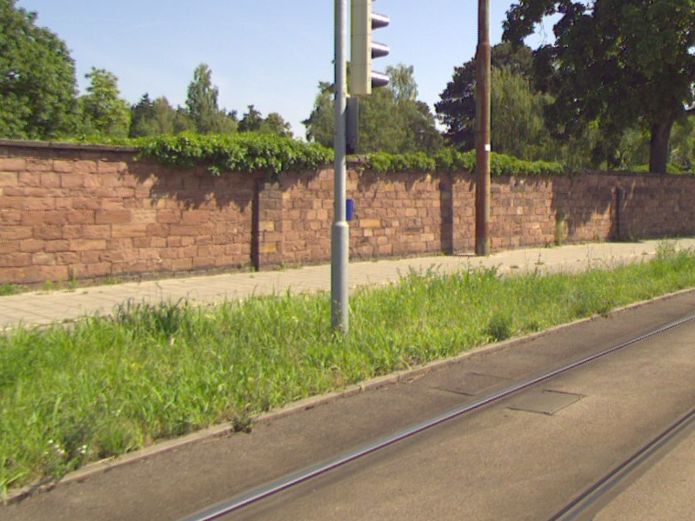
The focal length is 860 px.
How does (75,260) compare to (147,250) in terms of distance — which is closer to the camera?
(75,260)

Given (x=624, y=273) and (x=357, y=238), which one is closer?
(x=624, y=273)

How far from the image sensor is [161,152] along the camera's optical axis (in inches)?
527

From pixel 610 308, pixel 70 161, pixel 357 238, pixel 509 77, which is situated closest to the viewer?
pixel 610 308

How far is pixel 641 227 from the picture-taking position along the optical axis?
26052 mm

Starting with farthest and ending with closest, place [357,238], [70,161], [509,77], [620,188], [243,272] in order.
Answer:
[509,77], [620,188], [357,238], [243,272], [70,161]

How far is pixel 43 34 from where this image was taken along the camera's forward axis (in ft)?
173

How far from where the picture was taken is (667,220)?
2736 centimetres

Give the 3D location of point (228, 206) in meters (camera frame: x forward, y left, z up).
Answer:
(14.68, 1.97, 0.89)

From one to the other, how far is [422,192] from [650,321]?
346 inches

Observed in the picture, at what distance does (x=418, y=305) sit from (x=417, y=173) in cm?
900

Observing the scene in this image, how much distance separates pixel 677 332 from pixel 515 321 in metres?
1.79

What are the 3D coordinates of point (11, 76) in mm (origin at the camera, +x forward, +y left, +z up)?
(48443, 18306, 9770)

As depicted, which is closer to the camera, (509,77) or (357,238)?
(357,238)

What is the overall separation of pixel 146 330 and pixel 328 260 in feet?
28.5

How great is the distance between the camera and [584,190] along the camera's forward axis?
23460 millimetres

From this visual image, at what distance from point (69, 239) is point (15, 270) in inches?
34.0

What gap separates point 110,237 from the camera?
524 inches

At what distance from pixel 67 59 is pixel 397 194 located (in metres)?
42.2

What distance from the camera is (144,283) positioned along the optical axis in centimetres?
1316

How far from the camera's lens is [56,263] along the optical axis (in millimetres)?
12772

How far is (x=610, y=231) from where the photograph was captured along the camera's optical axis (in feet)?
80.4

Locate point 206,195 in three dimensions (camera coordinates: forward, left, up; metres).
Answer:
(14.51, 2.30, 1.05)
